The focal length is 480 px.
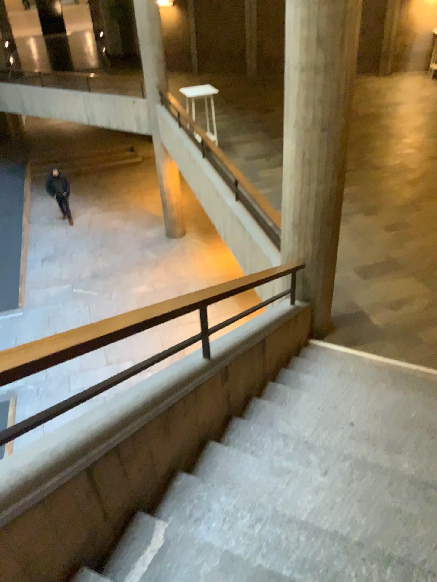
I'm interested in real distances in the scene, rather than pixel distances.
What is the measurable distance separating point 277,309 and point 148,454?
202 centimetres

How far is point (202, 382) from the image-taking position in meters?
2.49

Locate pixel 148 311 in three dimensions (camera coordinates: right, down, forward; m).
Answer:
(-0.29, 0.11, 2.01)

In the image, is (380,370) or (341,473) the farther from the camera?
(380,370)

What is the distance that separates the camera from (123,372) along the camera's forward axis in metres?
2.14

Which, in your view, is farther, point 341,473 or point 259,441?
point 259,441

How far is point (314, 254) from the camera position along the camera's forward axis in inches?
173

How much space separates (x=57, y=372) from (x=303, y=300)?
3.12 meters

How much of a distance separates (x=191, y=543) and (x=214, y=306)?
1.24 metres

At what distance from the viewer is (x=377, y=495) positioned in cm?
239

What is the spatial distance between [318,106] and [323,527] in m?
2.91

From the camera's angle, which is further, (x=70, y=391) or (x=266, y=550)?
(x=266, y=550)

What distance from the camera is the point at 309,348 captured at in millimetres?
4664

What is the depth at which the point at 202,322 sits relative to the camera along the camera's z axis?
2.62 metres

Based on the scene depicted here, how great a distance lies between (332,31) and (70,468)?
322 cm

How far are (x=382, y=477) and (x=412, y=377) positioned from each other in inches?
69.3

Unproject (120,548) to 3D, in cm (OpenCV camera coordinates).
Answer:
(-37, 102, 187)

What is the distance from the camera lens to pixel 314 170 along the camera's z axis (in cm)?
398

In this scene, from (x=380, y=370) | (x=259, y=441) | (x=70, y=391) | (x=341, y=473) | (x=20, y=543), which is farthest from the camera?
(x=380, y=370)

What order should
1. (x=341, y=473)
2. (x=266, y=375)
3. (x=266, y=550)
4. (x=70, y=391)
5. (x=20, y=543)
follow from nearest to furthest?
(x=20, y=543) < (x=70, y=391) < (x=266, y=550) < (x=341, y=473) < (x=266, y=375)

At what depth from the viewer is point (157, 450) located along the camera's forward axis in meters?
2.13

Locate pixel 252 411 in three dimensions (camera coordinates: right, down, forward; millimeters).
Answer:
(226, 817, 3111)

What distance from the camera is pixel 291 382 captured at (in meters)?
3.72
